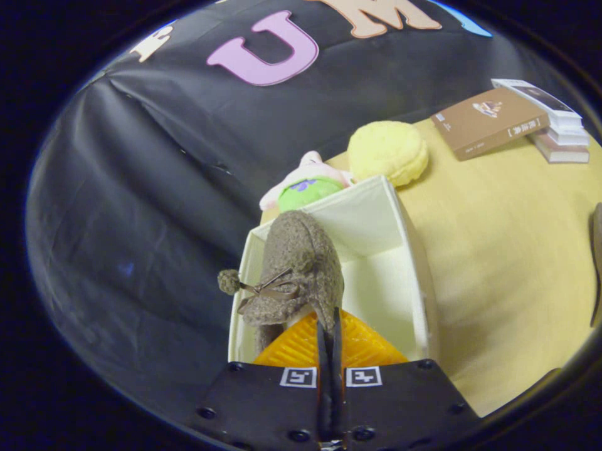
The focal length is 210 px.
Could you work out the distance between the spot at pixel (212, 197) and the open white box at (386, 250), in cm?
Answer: ~63.9 centimeters
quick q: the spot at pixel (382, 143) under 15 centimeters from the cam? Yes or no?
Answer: no
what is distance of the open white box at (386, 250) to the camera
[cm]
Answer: ~29.5 centimeters
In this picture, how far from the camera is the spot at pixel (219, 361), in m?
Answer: ~0.546 meters
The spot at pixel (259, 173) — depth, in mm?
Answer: ~763 millimeters
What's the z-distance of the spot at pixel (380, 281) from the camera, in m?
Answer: ~0.279 meters
